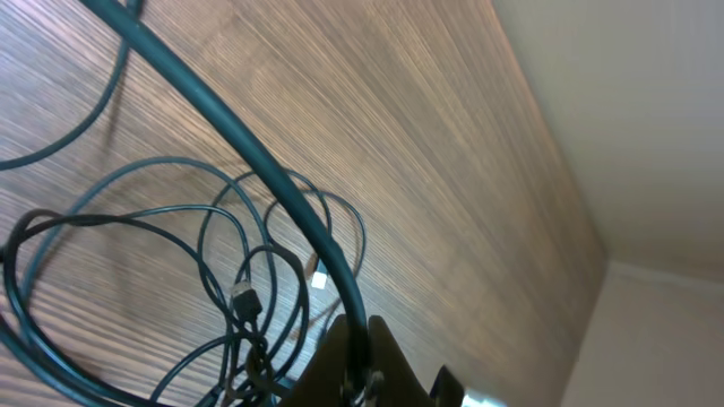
* **closer to viewer the spot at pixel (319, 88) vs the spot at pixel (94, 71):** The spot at pixel (94, 71)
* **distance camera to the spot at pixel (45, 18):** 21 centimeters
* **the spot at pixel (628, 153) z distance from camera:** 58 centimeters
* **the spot at pixel (44, 100) camera distance:** 21 centimeters
* **viewer distance to the spot at pixel (82, 138):** 23 centimeters
* **the spot at pixel (151, 117) camera distance:** 25 centimeters
